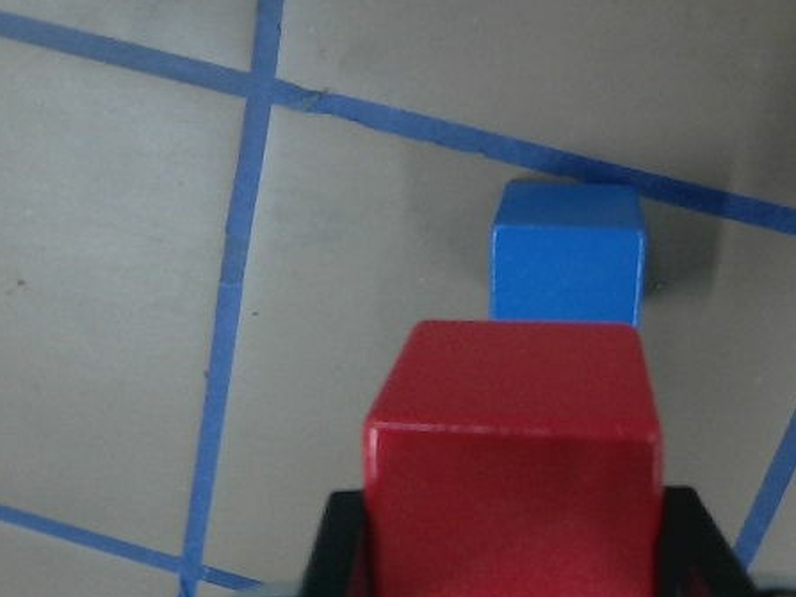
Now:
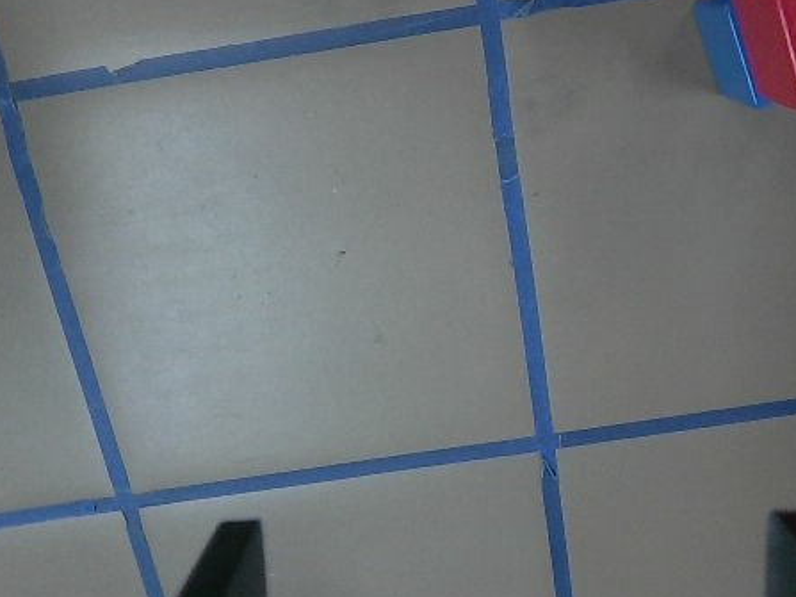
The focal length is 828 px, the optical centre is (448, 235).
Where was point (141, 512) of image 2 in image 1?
out of view
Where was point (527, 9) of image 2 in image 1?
[308, 105]
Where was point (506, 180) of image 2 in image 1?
[226, 284]
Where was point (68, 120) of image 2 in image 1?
out of view
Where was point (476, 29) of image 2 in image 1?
[240, 101]
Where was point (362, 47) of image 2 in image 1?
[101, 65]
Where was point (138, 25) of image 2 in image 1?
out of view
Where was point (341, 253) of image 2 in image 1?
[17, 281]
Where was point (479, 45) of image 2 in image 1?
[239, 121]
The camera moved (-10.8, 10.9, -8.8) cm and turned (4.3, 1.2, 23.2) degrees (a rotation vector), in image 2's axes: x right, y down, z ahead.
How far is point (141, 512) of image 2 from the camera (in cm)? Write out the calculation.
Match in image 1: out of view, so can't triangulate
Depth by eye ≈ 48.2 cm
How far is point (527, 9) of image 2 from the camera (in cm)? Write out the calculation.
Match in image 1: (308, 105)
Lens distortion: small
With the camera's turn undone = (308, 105) rotated by (-4.3, -1.2, -23.2) degrees = (264, 235)
Shift in x = 264 − 527 = -263 px
Pixels from centre = 264 − 448 = -184 px
Depth = (focal length × move right − pixels from centre × move ahead) ÷ shift = (828 × (-10.8) − (-184) × (-8.8)) ÷ (-263) = (-8942.4 − 1619.2) ÷ (-263) = -10561.6 ÷ (-263) = 40.2 cm
